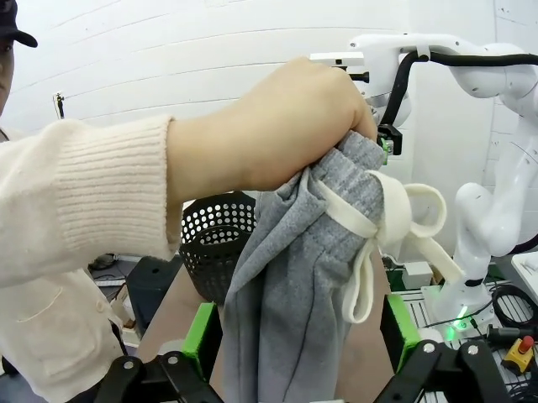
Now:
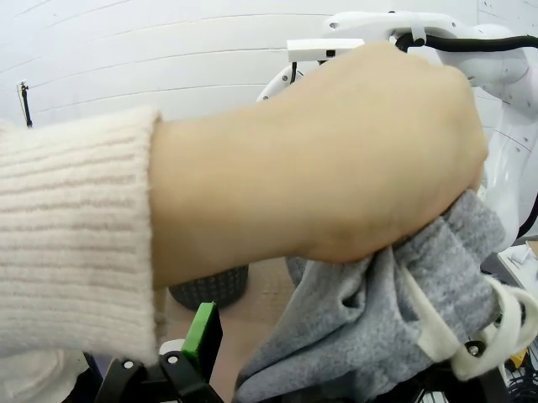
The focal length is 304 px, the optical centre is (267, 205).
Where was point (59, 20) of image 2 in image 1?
[91, 34]
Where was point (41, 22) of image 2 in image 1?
[74, 36]
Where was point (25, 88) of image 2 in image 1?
[61, 99]
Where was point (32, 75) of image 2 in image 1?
[66, 87]
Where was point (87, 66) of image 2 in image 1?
[120, 79]
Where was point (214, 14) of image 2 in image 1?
[240, 29]
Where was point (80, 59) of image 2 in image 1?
[113, 72]
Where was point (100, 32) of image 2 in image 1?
[132, 46]
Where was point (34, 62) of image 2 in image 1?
[68, 74]
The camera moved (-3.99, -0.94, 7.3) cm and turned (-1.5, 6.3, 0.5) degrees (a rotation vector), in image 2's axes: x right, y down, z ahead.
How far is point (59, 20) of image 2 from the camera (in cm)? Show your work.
Match in image 1: (91, 34)
Lens distortion: too large to triangulate
Estimated depth ≈ 126.9 cm
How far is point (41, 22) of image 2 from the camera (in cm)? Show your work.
Match in image 1: (74, 36)
Lens distortion: too large to triangulate
Estimated depth ≈ 125.4 cm
